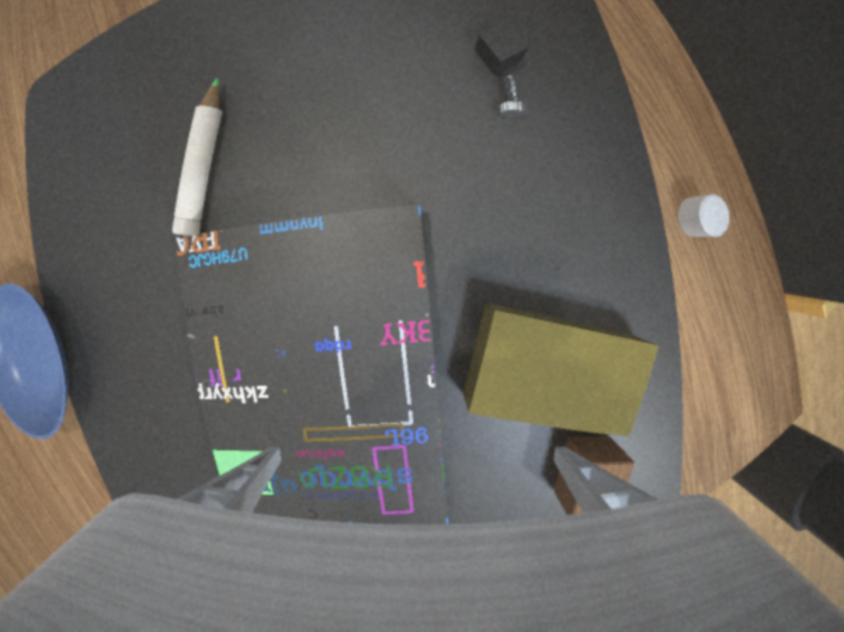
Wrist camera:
* **horizontal and vertical TCP correction for the bolt at column 511, row 99 (m):** right 0.051, then up 0.145
* **L/R of the bowl at column 24, row 361 w.r.t. gripper:** left
* **end effector advance needed to reach the book at column 320, row 363 (m):** 0.088
* **lateral correction for the cylinder at column 704, row 216 (m):** right 0.165
* **range to pixel column 37, row 226 from gripper tips (m):** 0.325
